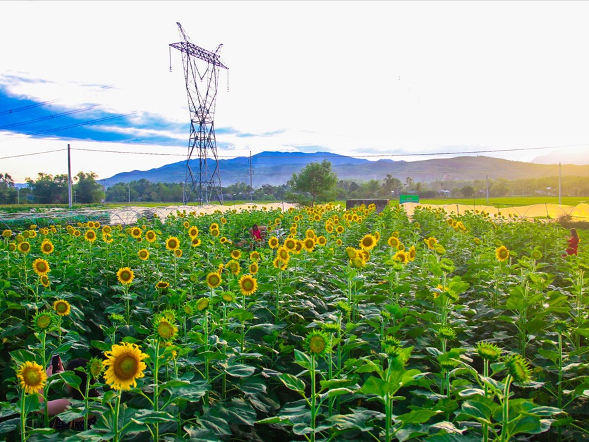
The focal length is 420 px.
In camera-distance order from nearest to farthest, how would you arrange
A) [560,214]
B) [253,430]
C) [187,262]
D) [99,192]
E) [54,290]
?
1. [253,430]
2. [54,290]
3. [187,262]
4. [560,214]
5. [99,192]

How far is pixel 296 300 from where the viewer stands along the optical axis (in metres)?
3.47

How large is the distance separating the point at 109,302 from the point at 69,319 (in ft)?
2.86

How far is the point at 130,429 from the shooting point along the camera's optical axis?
1582 mm

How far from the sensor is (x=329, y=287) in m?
4.29

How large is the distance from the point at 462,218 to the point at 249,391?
29.5ft

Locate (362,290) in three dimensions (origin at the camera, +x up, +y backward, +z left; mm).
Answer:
(-601, -3646, -587)

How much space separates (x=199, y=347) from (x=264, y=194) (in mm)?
72469

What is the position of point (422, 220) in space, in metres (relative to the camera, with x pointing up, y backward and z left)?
(0.02, -10.59, -3.21)

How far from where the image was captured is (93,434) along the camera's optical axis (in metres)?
1.60

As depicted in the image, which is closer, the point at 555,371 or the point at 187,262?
the point at 555,371

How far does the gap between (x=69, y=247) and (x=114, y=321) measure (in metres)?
3.58

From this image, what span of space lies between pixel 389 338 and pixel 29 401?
1.65m

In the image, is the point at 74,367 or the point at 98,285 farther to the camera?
the point at 98,285

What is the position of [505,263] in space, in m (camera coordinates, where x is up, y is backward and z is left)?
(-0.44, -4.41, -2.18)

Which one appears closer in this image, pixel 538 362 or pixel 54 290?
pixel 538 362

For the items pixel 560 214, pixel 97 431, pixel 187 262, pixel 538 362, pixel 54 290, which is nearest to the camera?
pixel 97 431

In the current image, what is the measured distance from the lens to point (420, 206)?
56.1ft

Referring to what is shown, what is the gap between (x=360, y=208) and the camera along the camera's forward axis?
1059 cm

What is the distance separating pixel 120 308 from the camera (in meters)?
3.65

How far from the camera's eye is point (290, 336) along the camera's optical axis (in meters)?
3.17

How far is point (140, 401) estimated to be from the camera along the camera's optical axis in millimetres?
2143

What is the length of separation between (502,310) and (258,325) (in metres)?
2.02
